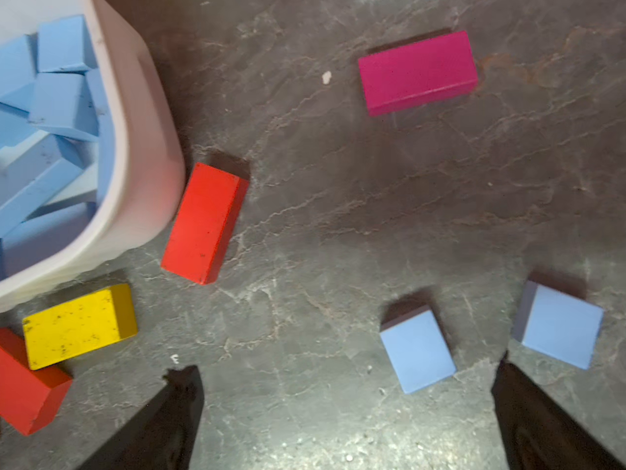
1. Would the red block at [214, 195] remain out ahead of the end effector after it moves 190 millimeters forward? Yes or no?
no
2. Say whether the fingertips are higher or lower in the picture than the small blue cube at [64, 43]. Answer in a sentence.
In the picture, the fingertips appear lower than the small blue cube at [64, 43].
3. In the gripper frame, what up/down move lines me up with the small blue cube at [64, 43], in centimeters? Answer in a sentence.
The TCP, moving up or down in the gripper frame to center on the small blue cube at [64, 43], needs to go 7.8 centimeters up.
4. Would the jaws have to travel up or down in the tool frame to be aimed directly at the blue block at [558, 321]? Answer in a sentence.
To aim directly at the blue block at [558, 321], the end effector must shift, in its own frame, down.
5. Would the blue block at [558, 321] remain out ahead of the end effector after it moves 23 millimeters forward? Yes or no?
yes
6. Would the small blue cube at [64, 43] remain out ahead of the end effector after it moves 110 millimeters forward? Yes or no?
yes
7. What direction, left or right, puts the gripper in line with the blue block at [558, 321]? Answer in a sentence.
Horizontally, the blue block at [558, 321] is offset from the gripper to the right.
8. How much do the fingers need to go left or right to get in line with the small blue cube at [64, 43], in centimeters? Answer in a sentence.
The horizontal offset in the image from the tool tip to the small blue cube at [64, 43] is 16.5 centimeters to the left.
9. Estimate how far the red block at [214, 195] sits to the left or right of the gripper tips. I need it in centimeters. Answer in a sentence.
Lining my fingers up with the red block at [214, 195] takes a sideways move of 7.5 centimeters to the left.
